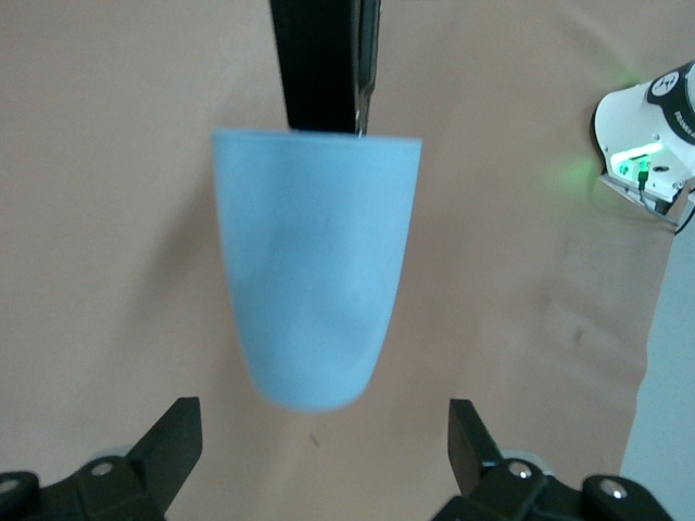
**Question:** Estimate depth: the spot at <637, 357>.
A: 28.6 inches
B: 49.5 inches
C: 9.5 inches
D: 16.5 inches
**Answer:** A: 28.6 inches

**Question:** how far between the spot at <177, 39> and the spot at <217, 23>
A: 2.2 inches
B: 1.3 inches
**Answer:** A: 2.2 inches

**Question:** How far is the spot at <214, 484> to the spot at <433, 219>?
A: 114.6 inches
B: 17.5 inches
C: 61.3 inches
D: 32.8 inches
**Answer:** B: 17.5 inches

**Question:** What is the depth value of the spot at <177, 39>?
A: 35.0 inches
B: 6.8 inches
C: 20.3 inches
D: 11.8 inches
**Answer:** C: 20.3 inches

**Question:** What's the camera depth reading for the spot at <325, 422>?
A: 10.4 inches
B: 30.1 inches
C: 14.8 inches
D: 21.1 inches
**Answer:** D: 21.1 inches

